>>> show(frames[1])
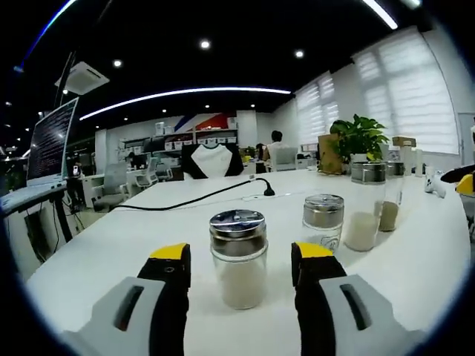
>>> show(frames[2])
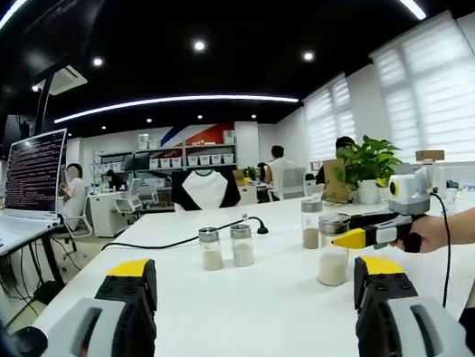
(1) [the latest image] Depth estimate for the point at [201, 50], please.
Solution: 2475mm
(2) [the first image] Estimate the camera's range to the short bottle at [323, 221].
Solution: 126mm
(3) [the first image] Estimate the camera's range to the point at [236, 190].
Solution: 620mm
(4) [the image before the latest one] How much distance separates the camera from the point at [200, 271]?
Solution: 161mm
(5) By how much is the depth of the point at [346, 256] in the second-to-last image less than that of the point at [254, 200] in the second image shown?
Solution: 2777mm
